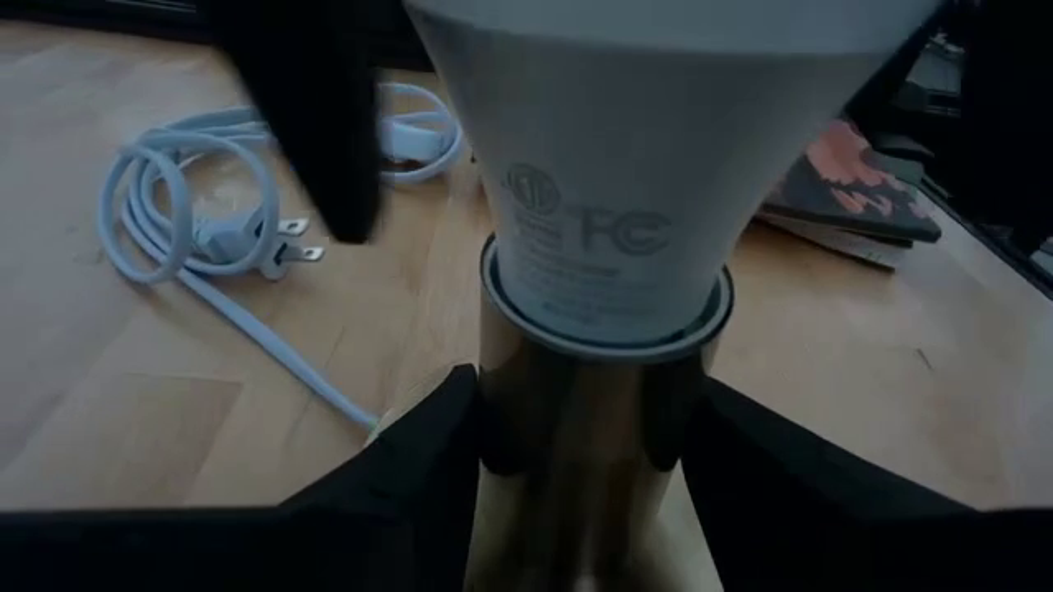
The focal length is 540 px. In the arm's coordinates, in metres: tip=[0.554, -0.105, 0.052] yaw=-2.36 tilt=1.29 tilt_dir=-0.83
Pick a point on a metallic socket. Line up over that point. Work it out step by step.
Metallic socket: at (589, 402)
Where the gripper would land: (545, 512)
Error right in the picture ~ -0.006 m, after correcting for the viewing angle (in raw pixels, the point is right of the landing spot)
Error up in the picture ~ -0.026 m, after correcting for the viewing angle (in raw pixels, the point is above the landing spot)
Picture right, in the arm's axes = (cos(yaw), sin(yaw)) = (cos(-2.36), sin(-2.36)) = (-0.710, -0.704)
Picture up, in the arm's axes = (-sin(yaw), cos(yaw)) = (0.704, -0.710)
Move = error right * picture right + error up * picture up = -0.006 * (-0.710, -0.704) + (-0.026) * (0.704, -0.710) = (-0.014, 0.023) m
Target = tip + move = (0.554, -0.105) + (-0.014, 0.023) = (0.540, -0.082) m
Distance to move = sqrt((-0.014)**2 + 0.023**2) = 0.027 m
Lined up before the move (within 0.02 m)? 0.027 >= 0.02, so no
